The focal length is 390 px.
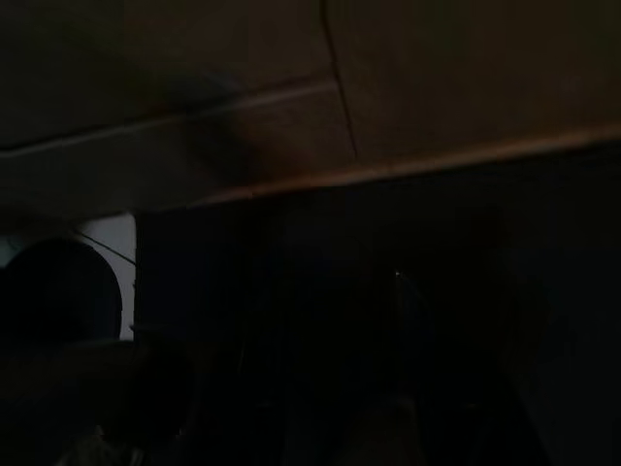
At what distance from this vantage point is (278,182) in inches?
24.54

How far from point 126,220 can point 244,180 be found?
0.310 metres

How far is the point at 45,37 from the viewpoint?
297mm

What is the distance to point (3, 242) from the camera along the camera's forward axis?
30.81 inches

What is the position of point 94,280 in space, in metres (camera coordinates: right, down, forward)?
(-0.411, 0.102, 0.743)

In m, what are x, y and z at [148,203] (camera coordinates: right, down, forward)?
(-0.274, -0.039, 0.663)

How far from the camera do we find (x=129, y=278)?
0.741 m

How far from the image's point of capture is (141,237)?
0.751 meters

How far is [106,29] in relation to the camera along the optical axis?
29.4cm

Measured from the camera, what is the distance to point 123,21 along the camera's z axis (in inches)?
11.38

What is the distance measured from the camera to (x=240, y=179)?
59.9cm

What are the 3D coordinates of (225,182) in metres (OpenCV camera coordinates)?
(-0.131, -0.068, 0.602)

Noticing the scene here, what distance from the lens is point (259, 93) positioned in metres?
0.385
